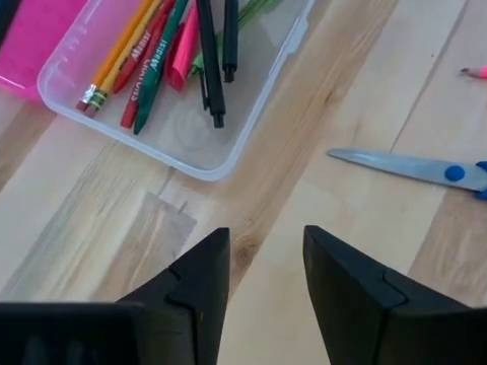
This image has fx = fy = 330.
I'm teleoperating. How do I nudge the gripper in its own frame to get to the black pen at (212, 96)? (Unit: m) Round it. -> Shift 0.03 m to the left, 0.04 m up and 0.12 m forward.
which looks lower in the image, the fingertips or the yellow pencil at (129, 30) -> The fingertips are lower in the image.
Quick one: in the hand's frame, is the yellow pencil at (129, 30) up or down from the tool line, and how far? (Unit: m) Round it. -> It's 0.08 m up.
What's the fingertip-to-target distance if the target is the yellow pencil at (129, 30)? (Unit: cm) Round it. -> Roughly 20 cm.
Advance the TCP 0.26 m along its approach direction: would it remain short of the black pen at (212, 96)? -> No
